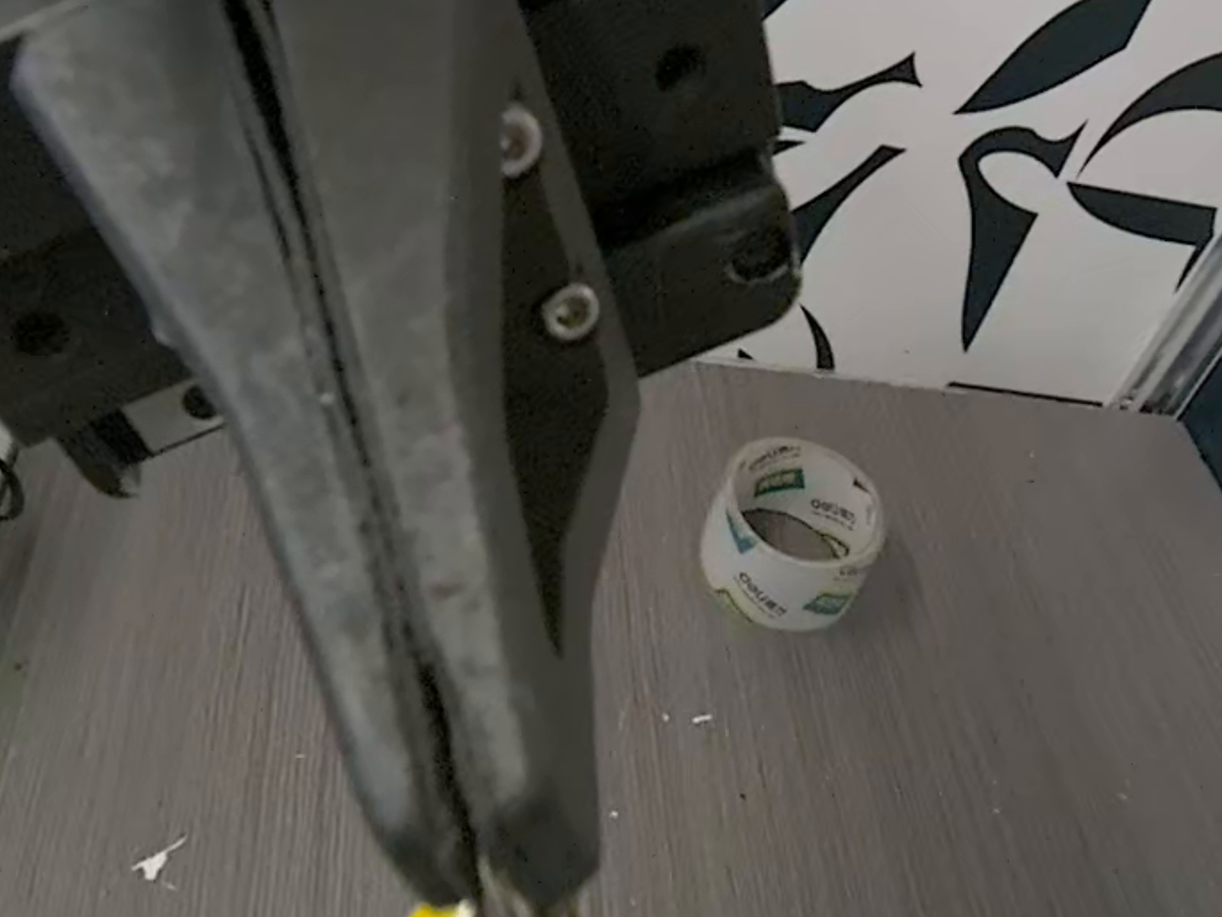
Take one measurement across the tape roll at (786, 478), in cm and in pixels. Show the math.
Real size ~ 10.1 cm
Opposite edges: (756, 621), (829, 450)
Size in the image = sqrt((829 - 756)**2 + (621 - 450)**2) = 186 px
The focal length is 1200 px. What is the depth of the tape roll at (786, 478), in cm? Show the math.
Distance = focal length * real size / size in the image = 1200 * 10.1 / 186 = 65.2 cm
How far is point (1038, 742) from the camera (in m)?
0.603
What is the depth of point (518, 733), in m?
0.080
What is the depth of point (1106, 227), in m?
0.797
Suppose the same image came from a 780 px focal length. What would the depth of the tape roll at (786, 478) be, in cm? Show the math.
Distance = focal length * real size / size in the image = 780 * 10.1 / 186 = 42.4 cm
